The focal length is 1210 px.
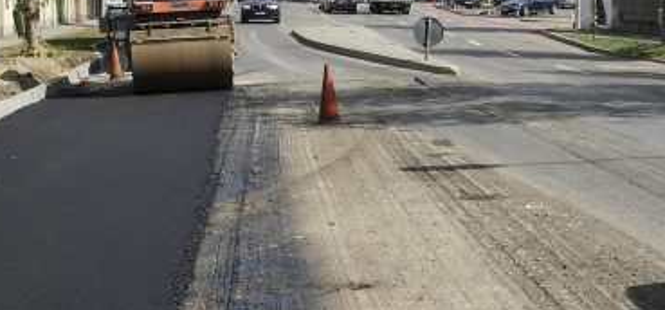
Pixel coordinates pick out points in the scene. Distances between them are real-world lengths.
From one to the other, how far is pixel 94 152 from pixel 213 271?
19.8ft

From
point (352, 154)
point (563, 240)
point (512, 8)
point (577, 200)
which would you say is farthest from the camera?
point (512, 8)

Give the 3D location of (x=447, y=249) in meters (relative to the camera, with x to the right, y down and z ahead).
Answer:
(0.71, 0.59, 7.59)

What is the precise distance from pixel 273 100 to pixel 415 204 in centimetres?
1002

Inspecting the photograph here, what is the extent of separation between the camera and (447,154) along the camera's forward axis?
12.2 m

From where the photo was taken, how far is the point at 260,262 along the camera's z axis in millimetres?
7321

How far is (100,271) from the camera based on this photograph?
7.07m

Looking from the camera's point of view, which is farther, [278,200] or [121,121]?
[121,121]

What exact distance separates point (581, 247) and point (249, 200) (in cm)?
287

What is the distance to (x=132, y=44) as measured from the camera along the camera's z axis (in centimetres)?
2017

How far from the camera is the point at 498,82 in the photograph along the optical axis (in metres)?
22.9

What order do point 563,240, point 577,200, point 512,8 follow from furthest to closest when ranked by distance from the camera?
point 512,8 → point 577,200 → point 563,240

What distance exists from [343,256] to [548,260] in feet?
4.00

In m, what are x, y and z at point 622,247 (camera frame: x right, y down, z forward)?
(1.79, 0.57, 7.65)

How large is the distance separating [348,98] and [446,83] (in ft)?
11.3

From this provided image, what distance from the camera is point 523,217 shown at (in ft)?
28.6

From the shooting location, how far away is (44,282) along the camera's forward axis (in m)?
6.81

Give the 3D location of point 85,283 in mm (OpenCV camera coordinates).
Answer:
(-1390, 728, 6746)

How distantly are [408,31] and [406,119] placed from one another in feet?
106

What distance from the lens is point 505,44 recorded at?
3957 cm

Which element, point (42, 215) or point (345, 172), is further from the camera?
point (345, 172)

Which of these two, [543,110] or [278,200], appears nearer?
[278,200]

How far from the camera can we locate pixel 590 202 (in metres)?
9.39
